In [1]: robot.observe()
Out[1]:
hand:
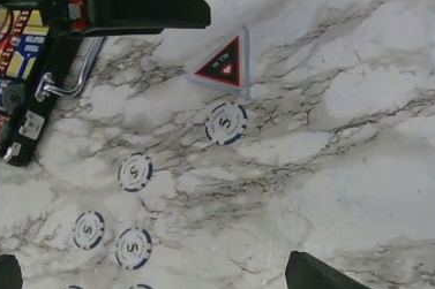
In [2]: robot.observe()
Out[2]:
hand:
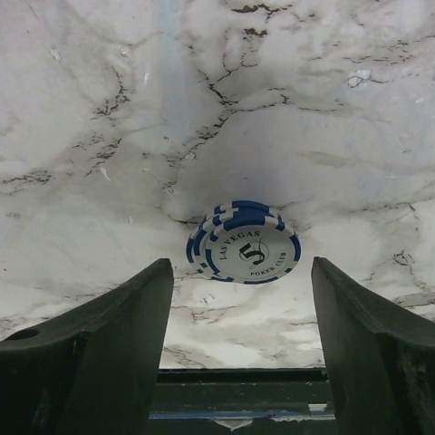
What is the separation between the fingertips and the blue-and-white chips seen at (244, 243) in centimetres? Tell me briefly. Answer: About 1.1cm straight-line.
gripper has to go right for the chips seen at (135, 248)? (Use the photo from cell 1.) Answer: Nope
